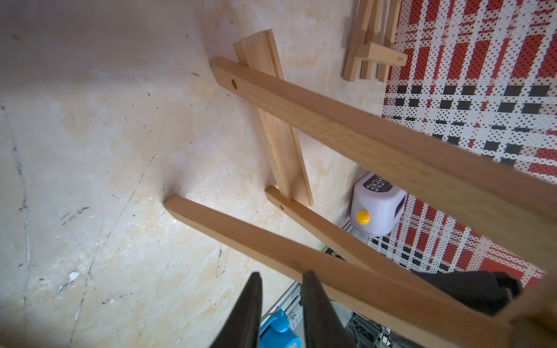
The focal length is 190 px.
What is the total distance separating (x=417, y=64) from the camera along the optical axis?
0.49m

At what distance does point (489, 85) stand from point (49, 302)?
71.4 cm

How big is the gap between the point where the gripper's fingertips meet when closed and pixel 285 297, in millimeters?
339

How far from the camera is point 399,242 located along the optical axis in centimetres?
66.7

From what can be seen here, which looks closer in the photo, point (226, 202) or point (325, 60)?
point (226, 202)

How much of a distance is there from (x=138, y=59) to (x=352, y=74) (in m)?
0.30

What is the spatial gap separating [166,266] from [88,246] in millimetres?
66

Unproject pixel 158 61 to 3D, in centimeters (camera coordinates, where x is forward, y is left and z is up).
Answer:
(14.7, 9.2, 7.8)

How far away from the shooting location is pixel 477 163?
0.239 ft

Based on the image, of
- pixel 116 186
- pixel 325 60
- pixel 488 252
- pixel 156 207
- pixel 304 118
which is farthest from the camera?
pixel 488 252

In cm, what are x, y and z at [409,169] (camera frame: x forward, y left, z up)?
(8.1, -5.3, 0.1)

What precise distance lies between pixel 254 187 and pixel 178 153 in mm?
104

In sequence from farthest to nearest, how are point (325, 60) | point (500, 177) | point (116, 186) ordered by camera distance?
point (325, 60) > point (116, 186) > point (500, 177)

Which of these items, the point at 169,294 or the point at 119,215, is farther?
the point at 169,294

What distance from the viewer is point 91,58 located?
12.2 centimetres

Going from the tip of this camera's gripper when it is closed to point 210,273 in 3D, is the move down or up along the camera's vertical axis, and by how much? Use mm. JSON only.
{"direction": "down", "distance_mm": 63}

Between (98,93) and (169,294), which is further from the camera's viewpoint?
(169,294)

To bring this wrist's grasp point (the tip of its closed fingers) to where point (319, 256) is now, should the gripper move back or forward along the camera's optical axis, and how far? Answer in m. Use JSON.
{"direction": "forward", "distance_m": 0.018}

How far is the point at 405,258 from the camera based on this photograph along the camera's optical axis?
0.67 m

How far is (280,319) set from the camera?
365mm

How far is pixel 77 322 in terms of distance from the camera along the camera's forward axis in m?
0.15

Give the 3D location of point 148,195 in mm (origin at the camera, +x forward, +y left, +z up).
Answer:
(164, 112, -18)

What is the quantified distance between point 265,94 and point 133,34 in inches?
3.87

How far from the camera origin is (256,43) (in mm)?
151

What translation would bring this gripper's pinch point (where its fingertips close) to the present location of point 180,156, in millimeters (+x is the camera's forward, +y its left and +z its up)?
(80, 91, 64)

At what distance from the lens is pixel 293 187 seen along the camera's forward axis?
22.9 cm

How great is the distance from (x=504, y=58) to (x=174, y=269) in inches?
26.06
